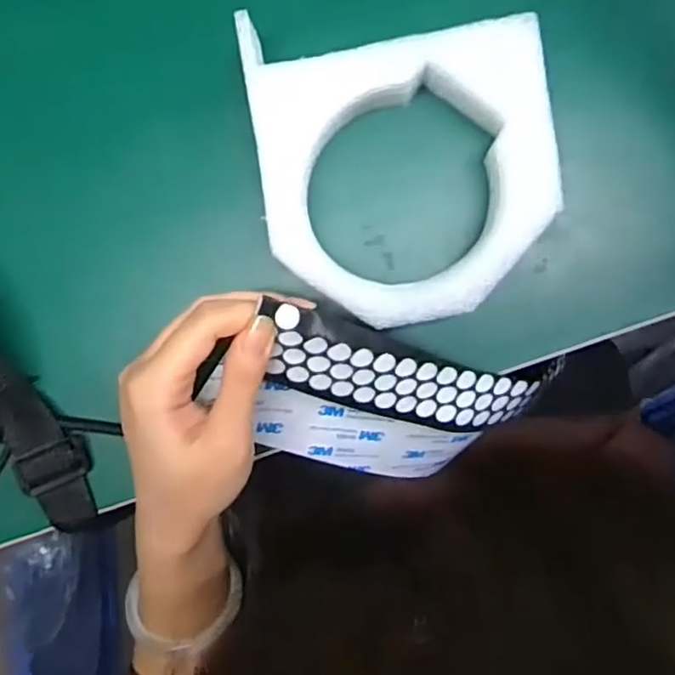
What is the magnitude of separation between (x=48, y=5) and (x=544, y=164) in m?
0.247

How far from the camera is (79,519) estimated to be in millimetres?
327

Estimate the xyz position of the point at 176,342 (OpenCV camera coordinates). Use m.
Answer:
(-0.061, 0.002, 0.245)

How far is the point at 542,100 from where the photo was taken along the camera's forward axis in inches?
10.46

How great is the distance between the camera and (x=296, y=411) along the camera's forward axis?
0.988 feet

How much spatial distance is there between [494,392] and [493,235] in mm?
75

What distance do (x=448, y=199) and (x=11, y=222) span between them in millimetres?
213

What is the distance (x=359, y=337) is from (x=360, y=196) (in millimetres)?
76

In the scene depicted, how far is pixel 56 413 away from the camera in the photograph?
317 millimetres

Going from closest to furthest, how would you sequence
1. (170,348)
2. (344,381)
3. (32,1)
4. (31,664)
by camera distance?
(170,348), (344,381), (32,1), (31,664)

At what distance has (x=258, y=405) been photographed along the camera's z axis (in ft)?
0.972

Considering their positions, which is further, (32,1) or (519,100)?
(32,1)

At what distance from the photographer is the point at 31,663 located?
80.1cm

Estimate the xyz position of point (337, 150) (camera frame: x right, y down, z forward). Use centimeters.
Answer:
(0.0, -8.8, 30.3)

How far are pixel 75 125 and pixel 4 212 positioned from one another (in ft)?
0.181

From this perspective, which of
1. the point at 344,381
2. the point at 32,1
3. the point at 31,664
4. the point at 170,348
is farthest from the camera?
the point at 31,664

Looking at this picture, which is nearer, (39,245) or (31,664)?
(39,245)

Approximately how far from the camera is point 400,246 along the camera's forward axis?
31.0 centimetres

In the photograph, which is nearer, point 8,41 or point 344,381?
point 344,381

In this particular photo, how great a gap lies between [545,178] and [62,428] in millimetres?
254

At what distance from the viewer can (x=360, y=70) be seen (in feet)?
0.882

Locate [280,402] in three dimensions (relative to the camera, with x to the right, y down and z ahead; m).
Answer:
(-0.026, 0.030, 0.296)

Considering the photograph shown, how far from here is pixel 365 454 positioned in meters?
0.328
